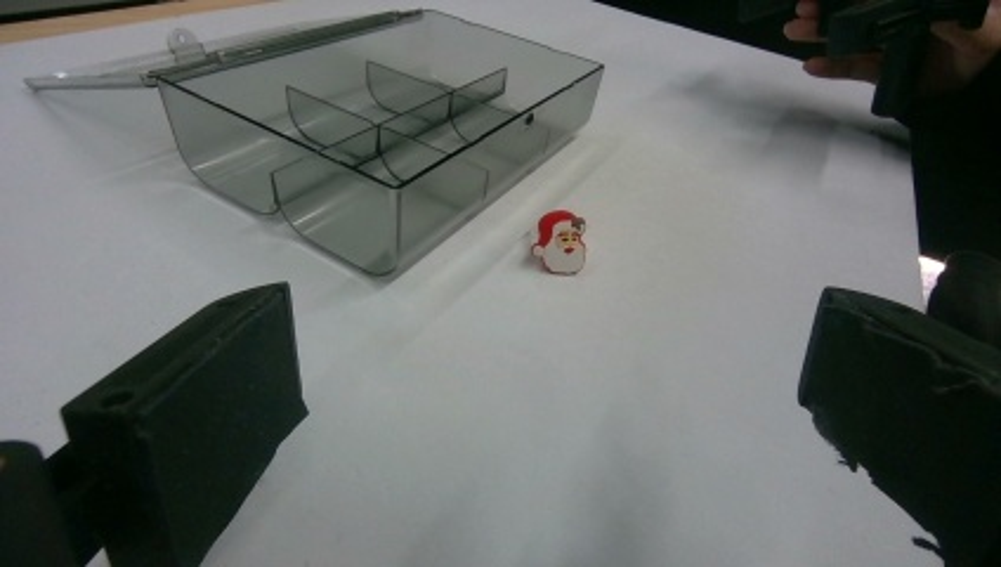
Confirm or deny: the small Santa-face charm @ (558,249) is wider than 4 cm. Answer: No
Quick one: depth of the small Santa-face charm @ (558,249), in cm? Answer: 20.9 cm
